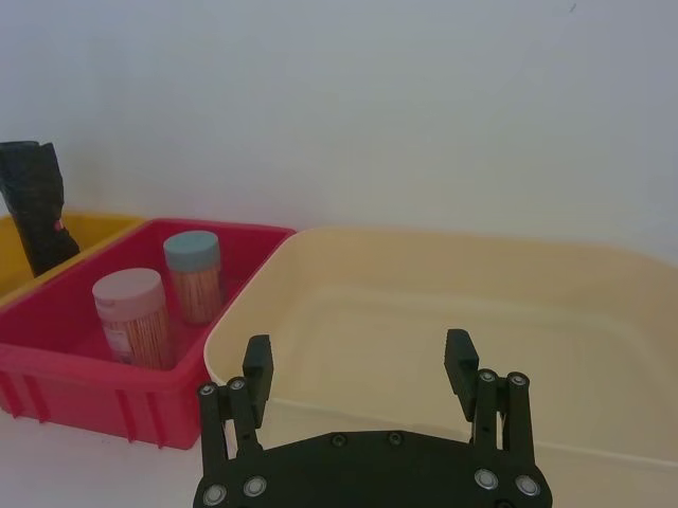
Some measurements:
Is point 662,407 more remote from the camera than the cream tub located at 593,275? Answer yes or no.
no
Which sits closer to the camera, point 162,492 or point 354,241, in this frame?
point 162,492
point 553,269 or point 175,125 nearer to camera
point 553,269
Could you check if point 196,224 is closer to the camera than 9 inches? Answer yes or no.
no
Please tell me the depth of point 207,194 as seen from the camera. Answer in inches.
17.8 inches
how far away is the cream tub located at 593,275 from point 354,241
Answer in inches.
8.0 inches
